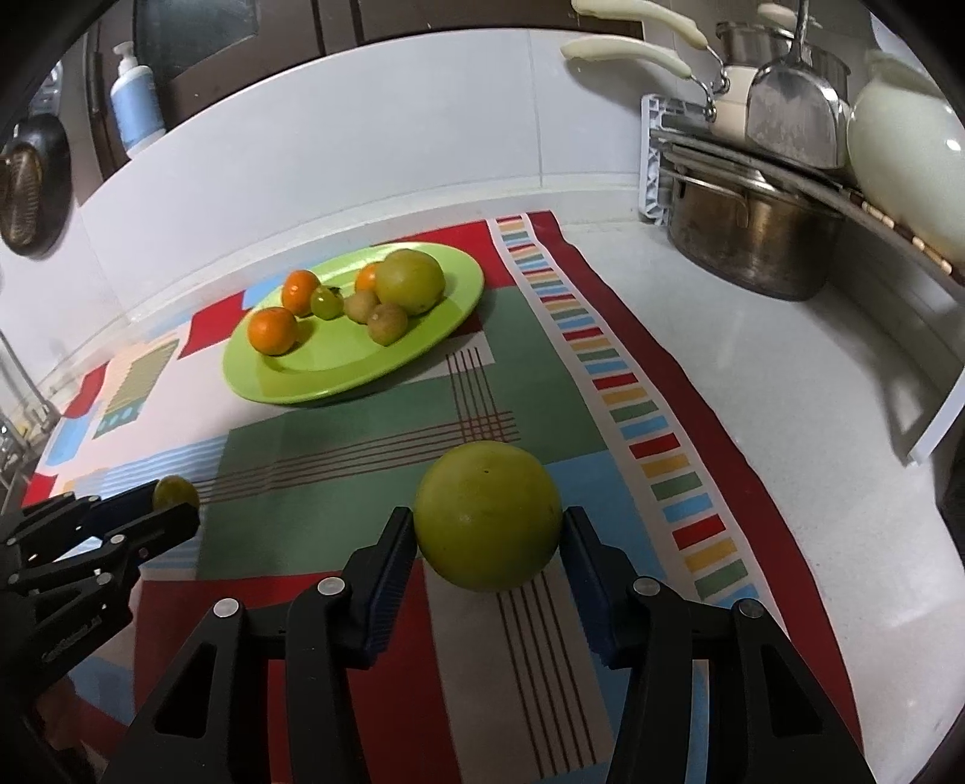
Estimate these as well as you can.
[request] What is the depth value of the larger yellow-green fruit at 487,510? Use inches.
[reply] Around 3.8in.
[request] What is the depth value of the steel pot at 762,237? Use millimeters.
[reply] Around 230mm.
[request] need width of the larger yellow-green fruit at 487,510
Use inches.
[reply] Around 1.7in.
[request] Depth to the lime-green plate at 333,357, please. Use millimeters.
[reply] Around 243mm.
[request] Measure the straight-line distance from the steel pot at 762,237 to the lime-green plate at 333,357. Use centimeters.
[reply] Around 36.4cm.
